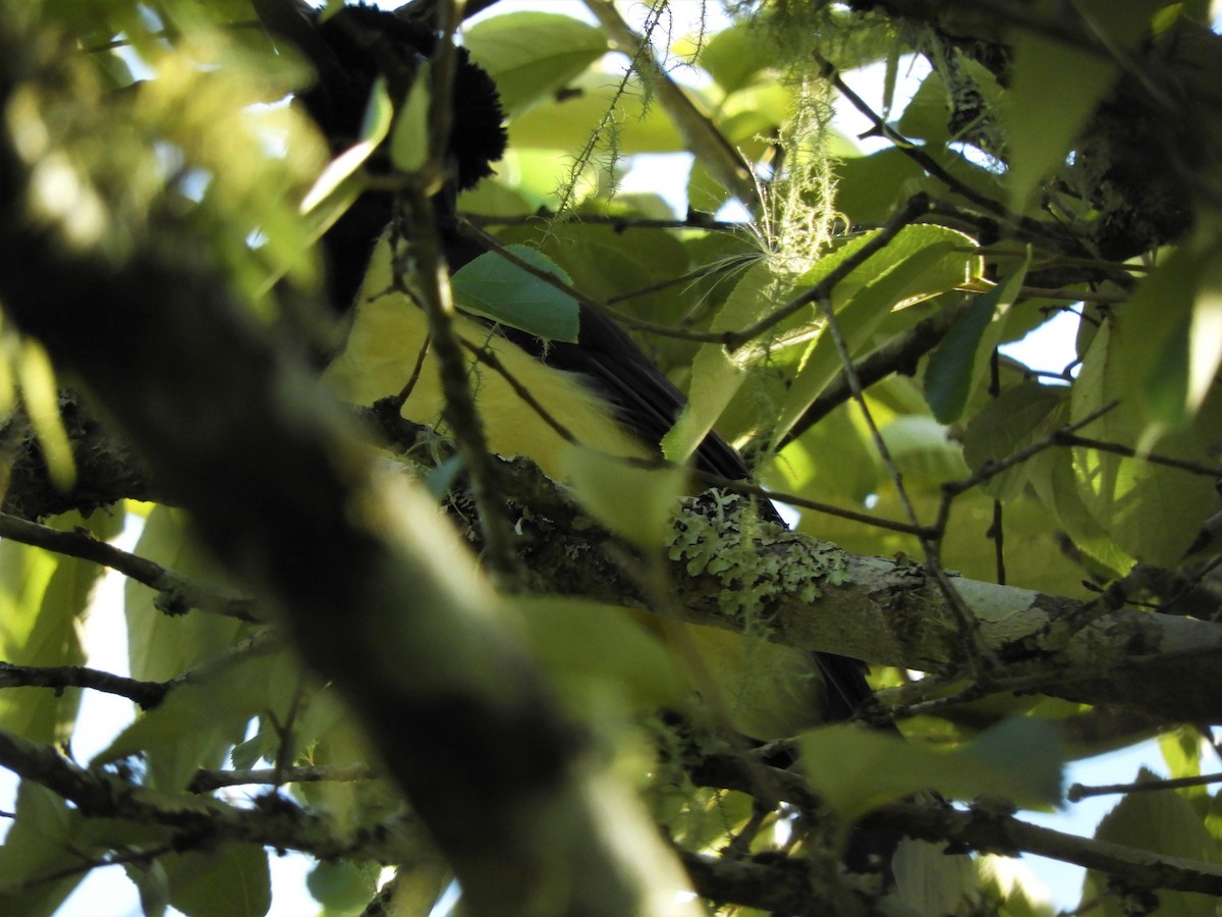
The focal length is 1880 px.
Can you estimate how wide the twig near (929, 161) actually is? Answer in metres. Approx. 0.006 m.
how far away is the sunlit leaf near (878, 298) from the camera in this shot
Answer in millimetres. Approx. 642 mm.
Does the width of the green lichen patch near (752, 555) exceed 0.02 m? Yes.
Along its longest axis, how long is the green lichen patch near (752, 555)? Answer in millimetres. Approx. 68 mm.
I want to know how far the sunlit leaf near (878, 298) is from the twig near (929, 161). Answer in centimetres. Approx. 17.1 cm.
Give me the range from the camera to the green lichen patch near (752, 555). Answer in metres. Approx. 0.691 m.
